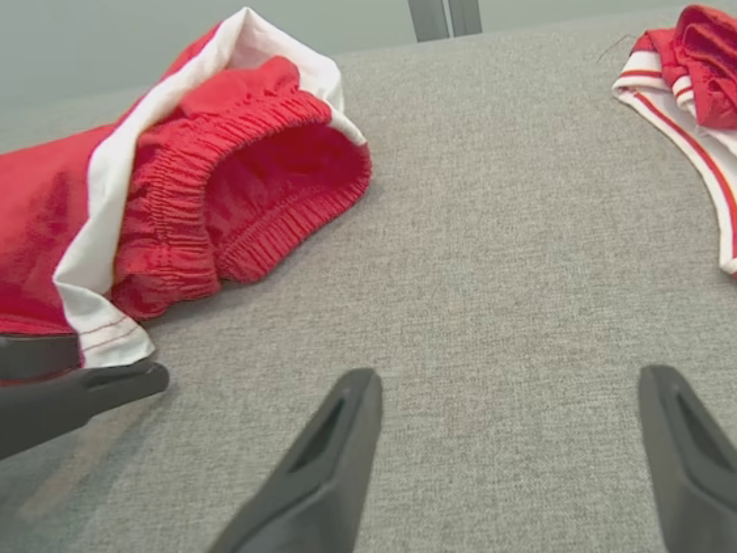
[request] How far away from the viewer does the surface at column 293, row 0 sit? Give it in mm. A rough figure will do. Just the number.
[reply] 743
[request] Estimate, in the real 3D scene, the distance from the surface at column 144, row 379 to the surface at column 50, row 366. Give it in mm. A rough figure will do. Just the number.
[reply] 48
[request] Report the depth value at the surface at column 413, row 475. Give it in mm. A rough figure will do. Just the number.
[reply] 191
